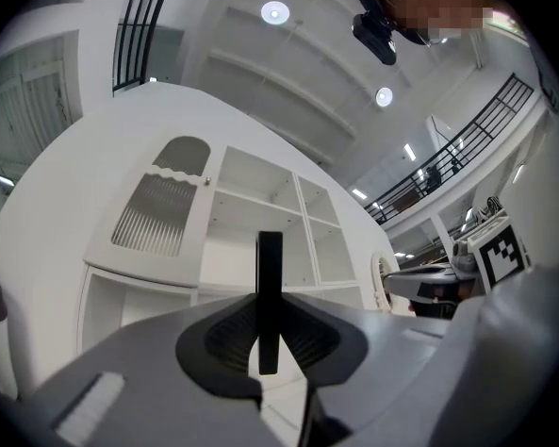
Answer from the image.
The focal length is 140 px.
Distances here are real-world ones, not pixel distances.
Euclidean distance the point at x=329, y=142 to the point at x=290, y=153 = 4.60 m
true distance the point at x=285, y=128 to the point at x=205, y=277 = 5.39 m
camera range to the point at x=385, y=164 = 4.83 m
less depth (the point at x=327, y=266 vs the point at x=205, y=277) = the point at x=205, y=277
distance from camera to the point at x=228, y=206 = 0.53 m
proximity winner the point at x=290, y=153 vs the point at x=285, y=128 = the point at x=290, y=153
